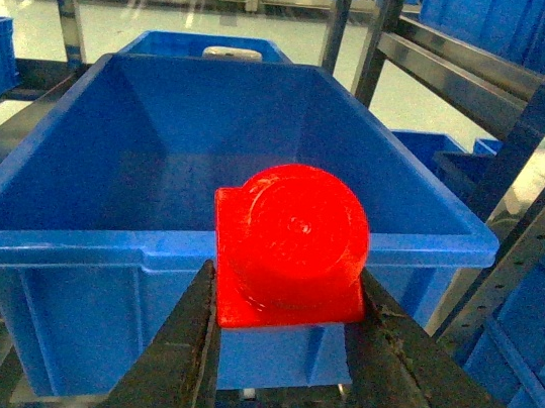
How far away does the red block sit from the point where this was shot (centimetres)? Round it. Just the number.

7

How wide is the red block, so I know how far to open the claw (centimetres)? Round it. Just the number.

3

